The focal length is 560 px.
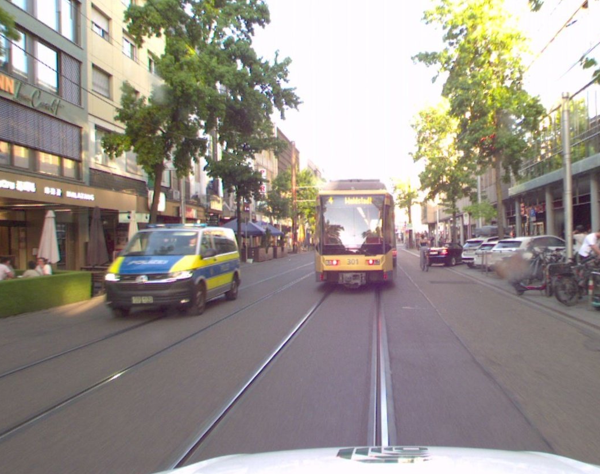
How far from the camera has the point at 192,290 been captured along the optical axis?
12158 millimetres

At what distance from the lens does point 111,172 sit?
102 ft

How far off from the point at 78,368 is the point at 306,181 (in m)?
64.9

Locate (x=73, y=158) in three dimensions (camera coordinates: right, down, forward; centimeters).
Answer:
(-1006, -355, 2713)

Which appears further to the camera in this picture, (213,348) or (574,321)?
(574,321)

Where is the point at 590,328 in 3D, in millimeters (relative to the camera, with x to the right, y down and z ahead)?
(5162, 1600, 9228)

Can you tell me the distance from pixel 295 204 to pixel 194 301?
51846mm

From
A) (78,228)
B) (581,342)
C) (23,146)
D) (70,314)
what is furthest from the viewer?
(78,228)

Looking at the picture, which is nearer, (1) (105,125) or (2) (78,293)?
(2) (78,293)

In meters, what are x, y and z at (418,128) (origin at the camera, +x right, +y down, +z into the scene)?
(8.70, -7.69, 39.30)

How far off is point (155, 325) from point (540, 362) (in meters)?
7.49

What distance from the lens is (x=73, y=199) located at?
73.6ft

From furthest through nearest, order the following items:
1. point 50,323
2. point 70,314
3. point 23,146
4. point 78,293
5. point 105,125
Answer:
point 105,125 → point 23,146 → point 78,293 → point 70,314 → point 50,323

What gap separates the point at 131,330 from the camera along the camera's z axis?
34.8 ft

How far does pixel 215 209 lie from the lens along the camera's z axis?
40591 mm

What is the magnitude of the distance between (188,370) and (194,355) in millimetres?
946

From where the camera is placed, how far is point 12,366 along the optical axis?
7.89 m

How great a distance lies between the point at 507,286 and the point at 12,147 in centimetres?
1898

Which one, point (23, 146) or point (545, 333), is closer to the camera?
point (545, 333)

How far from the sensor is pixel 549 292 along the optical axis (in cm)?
1426

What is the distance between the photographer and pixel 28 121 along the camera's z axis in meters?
23.9

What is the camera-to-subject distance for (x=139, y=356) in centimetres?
819

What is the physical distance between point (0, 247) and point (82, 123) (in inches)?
261
